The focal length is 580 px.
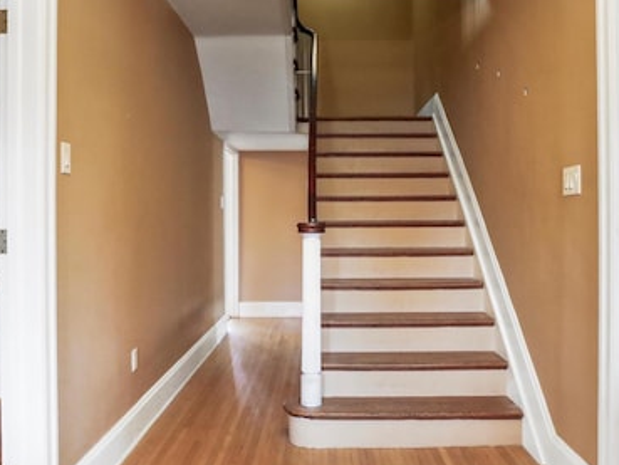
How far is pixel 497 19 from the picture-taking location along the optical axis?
3.08 meters

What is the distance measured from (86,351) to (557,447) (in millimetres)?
1925

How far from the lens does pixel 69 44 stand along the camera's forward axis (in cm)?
209

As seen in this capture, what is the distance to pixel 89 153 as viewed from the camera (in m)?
2.30

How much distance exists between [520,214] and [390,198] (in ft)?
5.02

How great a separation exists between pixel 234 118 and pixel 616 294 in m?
3.30

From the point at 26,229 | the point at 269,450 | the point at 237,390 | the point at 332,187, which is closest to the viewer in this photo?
the point at 26,229

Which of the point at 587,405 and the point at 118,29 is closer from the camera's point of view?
the point at 587,405

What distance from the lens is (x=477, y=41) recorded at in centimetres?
355

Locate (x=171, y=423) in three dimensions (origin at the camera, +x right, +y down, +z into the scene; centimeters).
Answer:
(-72, 100, 313)

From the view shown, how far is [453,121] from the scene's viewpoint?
4399 mm

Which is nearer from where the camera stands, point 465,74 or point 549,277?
point 549,277

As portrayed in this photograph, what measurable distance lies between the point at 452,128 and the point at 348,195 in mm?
971

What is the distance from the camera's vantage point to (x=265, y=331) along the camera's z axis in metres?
5.62

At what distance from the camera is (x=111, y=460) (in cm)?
253

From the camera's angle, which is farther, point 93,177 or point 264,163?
point 264,163

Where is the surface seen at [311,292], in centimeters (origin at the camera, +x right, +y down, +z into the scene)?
(1, 30, 294)

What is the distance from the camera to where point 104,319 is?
8.21ft

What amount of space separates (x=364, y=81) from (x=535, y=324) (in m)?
4.68

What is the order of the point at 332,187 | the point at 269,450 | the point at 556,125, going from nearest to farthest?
the point at 556,125
the point at 269,450
the point at 332,187

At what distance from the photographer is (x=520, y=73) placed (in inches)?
108

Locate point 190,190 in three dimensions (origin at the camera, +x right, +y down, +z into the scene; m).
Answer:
(-0.84, -0.30, 4.10)

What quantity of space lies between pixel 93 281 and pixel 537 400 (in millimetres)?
1980
